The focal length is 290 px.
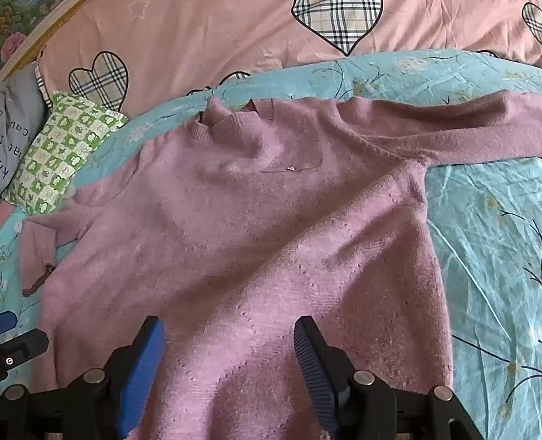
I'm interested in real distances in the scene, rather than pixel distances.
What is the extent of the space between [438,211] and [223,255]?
0.213 metres

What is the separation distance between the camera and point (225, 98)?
55.0 centimetres

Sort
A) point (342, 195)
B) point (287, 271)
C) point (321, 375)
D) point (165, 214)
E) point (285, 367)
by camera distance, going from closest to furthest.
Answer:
point (321, 375), point (285, 367), point (287, 271), point (342, 195), point (165, 214)

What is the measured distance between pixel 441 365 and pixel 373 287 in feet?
0.269

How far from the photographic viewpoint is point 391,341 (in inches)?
6.40

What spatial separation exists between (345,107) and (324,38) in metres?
0.258

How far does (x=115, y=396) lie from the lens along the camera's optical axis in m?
0.058

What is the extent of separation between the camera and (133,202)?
397 mm

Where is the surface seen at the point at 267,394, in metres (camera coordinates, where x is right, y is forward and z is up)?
(0.001, 0.165, -0.115)

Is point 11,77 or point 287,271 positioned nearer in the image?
point 287,271

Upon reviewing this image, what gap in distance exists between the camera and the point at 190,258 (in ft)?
0.933

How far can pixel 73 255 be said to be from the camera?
1.086 feet

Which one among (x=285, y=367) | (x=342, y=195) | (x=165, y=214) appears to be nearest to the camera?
(x=285, y=367)

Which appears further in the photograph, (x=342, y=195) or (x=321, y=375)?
(x=342, y=195)

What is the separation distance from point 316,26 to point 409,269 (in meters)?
0.553

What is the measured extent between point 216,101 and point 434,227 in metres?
0.400

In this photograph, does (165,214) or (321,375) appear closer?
(321,375)

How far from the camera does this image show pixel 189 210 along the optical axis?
34.3cm

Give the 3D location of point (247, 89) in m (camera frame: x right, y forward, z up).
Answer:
(-0.041, 0.543, 0.269)

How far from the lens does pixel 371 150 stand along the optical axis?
32.5 cm

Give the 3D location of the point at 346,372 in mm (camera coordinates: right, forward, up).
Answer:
(25, 77, -45)

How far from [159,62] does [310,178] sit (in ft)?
1.646

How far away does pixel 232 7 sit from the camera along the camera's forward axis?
0.480 metres
